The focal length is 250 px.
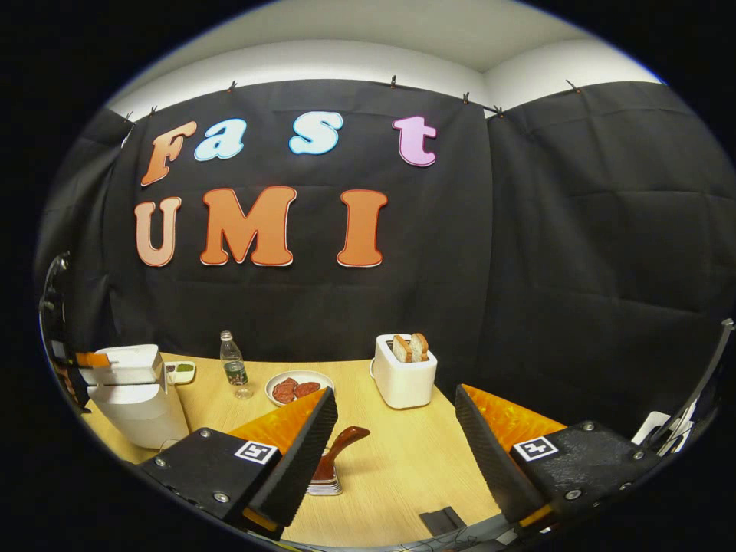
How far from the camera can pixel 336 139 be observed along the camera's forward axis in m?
0.786

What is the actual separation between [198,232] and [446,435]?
102.4 centimetres

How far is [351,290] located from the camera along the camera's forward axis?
2.878ft

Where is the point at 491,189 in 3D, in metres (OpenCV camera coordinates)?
(0.521, -0.431, 0.913)

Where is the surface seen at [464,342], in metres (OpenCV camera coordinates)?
(0.412, 0.328, 0.975)

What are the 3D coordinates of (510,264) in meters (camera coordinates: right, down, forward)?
(0.549, -0.052, 0.844)

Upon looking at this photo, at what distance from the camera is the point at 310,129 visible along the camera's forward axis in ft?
2.492

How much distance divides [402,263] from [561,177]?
0.720 m

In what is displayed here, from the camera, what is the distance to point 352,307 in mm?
886

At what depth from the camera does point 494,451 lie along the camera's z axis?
6.3 centimetres

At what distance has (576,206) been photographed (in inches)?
22.60

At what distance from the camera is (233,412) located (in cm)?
47.2

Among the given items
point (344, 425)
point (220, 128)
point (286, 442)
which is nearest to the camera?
point (286, 442)

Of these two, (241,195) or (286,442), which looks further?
(241,195)

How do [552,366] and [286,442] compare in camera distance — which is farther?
[552,366]

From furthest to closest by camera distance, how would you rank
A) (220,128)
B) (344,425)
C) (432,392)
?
(220,128) > (432,392) > (344,425)

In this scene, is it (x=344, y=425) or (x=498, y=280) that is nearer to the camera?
(x=344, y=425)

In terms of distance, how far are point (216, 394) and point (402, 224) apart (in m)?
0.897

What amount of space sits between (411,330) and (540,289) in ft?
1.720

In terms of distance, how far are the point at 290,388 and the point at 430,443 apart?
1.340 ft

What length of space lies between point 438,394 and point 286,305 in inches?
23.45

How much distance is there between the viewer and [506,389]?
76.8cm

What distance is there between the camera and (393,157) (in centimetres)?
83.9
